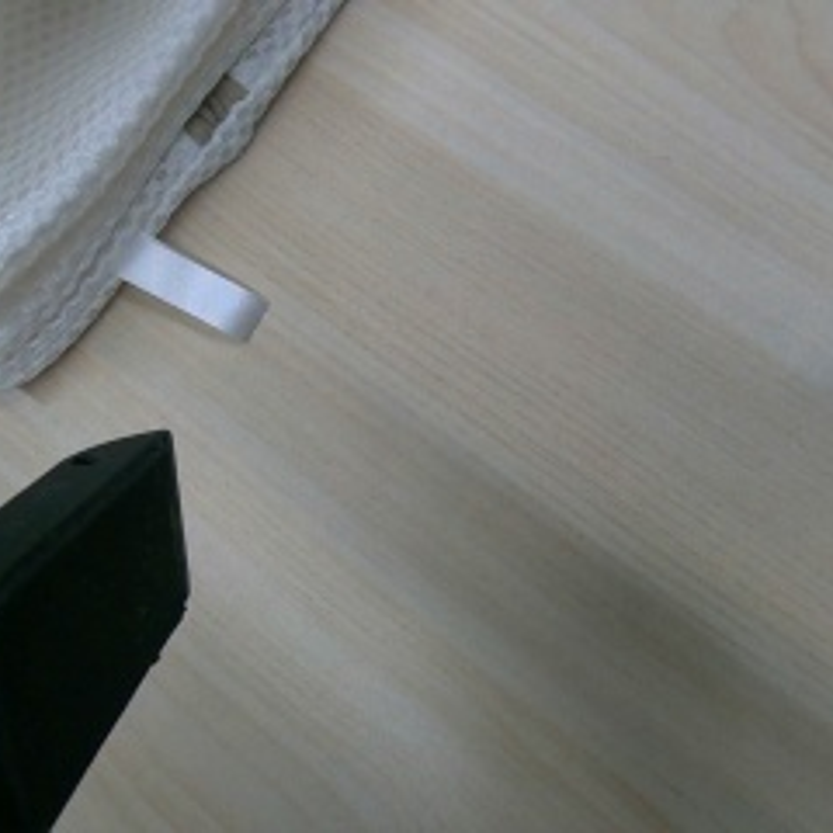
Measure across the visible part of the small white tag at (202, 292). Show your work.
Physical size ~ 3.2 cm
Edges: (130, 254), (259, 322)
Size in the image = sqrt((259 - 130)**2 + (322 - 254)**2) = 146 px
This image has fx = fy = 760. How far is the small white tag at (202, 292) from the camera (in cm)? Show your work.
Distance from the camera = focal length * physical size / size in the image = 760 * 3.2 / 146 = 16.7 cm
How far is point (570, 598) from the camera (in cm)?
14.4
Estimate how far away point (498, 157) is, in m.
0.161
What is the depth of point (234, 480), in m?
0.157
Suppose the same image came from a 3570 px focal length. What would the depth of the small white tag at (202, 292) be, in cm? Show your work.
Distance from the camera = focal length * physical size / size in the image = 3570 * 3.2 / 146 = 78.2 cm
